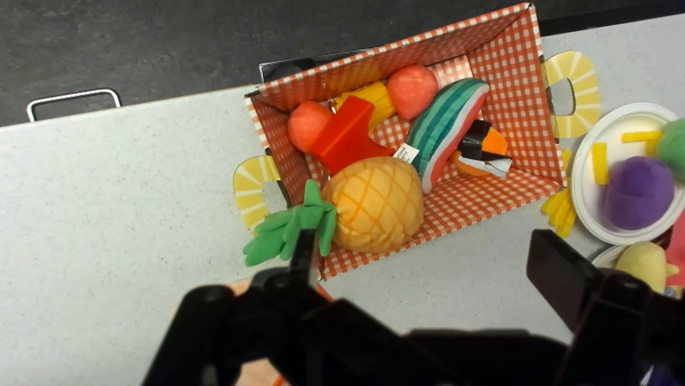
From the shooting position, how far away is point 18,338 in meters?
0.42

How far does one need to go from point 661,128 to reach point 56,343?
2.485 ft

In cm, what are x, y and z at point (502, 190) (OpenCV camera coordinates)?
(16.3, -0.3, 40.4)

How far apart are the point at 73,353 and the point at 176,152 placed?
253mm

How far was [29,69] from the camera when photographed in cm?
113.2

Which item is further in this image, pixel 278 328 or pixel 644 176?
pixel 644 176

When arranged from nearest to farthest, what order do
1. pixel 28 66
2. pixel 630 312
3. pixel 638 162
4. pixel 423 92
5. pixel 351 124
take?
1. pixel 630 312
2. pixel 351 124
3. pixel 423 92
4. pixel 638 162
5. pixel 28 66

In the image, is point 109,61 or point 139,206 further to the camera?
point 109,61

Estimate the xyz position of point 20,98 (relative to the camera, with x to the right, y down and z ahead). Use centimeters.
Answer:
(-93.8, -27.5, 113.9)

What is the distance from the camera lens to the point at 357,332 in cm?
8.7

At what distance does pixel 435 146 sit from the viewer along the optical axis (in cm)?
39.9

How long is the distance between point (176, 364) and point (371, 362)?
0.138 feet

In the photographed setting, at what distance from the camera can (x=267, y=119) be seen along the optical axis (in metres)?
0.35

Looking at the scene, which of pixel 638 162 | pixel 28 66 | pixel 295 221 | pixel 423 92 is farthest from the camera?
pixel 28 66

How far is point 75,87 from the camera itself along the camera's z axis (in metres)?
1.16

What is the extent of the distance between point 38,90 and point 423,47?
1.25m

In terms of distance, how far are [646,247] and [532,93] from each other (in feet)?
0.89

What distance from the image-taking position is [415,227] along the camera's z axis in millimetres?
343

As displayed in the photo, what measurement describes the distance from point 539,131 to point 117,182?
0.43m

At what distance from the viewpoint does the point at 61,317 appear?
425mm

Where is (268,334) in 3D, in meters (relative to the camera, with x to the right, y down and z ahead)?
(-0.022, 0.041, 0.114)

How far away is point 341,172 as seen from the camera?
34.0cm
